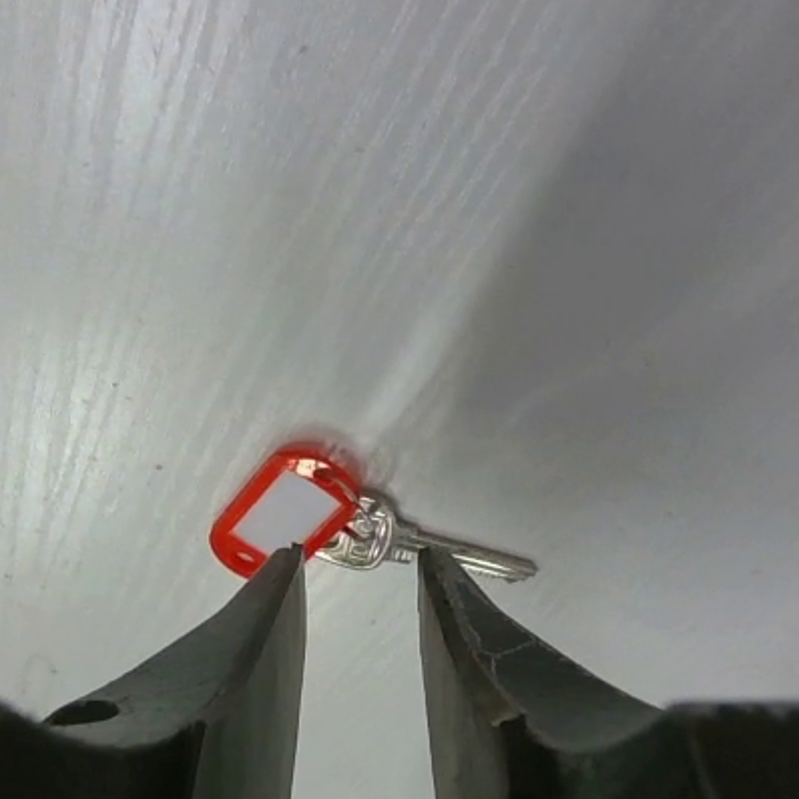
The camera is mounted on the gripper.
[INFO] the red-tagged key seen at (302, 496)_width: 2 cm
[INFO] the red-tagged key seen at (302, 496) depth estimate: 17 cm
